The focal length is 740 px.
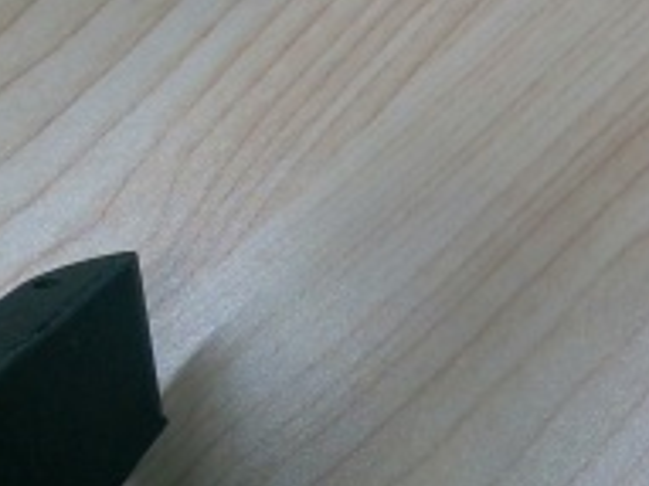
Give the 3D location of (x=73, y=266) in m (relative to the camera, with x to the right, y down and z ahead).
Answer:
(-0.026, 0.003, 0.085)

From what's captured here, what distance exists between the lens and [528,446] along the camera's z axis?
92 mm

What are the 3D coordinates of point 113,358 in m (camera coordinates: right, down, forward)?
(-0.021, 0.012, 0.081)

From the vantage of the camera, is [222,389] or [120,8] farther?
[120,8]

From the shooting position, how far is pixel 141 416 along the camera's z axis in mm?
87

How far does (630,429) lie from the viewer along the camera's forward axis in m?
0.090

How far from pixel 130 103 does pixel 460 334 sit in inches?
2.55

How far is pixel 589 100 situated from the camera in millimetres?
113

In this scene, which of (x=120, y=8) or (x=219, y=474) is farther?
(x=120, y=8)

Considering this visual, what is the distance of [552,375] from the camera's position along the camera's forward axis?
3.75 inches

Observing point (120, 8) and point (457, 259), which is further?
point (120, 8)

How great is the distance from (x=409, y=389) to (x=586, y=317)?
0.026 metres

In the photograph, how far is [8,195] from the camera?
120 millimetres

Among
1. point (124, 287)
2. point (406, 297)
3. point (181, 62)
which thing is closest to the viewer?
point (124, 287)

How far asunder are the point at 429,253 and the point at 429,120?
2.3 cm

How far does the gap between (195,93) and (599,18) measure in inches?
2.67

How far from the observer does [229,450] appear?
98 millimetres

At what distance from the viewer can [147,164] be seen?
0.392 feet

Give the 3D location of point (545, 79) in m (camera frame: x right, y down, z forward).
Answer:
(0.036, -0.026, 0.116)

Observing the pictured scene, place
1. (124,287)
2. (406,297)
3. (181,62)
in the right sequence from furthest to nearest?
(181,62)
(406,297)
(124,287)

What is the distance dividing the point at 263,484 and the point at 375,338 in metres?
0.024

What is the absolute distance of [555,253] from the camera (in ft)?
0.337

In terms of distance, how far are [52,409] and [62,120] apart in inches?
2.59
